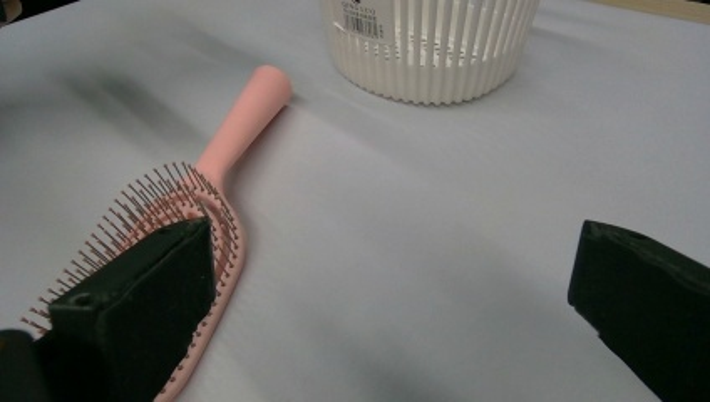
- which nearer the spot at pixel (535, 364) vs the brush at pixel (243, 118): the spot at pixel (535, 364)
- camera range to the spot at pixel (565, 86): 25 cm
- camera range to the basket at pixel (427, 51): 22 cm
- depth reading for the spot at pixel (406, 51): 22 cm
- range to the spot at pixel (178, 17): 39 cm
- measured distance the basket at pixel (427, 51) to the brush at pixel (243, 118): 12 cm
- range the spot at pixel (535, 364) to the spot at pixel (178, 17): 45 cm
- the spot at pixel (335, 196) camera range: 21 cm
